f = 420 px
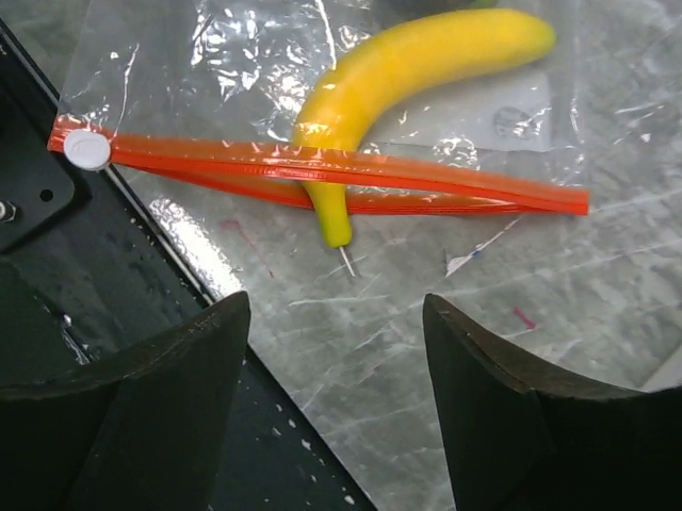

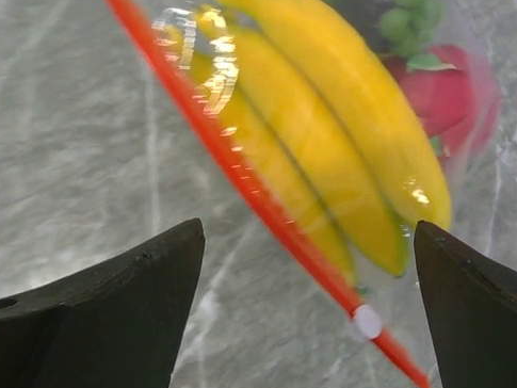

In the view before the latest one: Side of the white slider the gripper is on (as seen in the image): right
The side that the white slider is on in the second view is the right.
